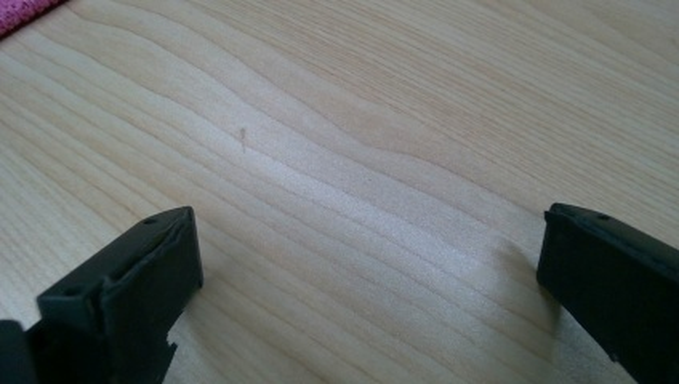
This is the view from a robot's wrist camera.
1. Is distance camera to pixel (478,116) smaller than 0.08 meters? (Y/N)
N.
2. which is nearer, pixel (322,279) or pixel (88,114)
It looks like pixel (322,279) is nearer.
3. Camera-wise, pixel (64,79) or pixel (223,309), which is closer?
Going with pixel (223,309).
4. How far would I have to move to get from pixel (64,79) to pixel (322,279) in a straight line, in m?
Just about 0.124 meters.
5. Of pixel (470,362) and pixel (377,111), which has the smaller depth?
Pixel (470,362), by the look of it.
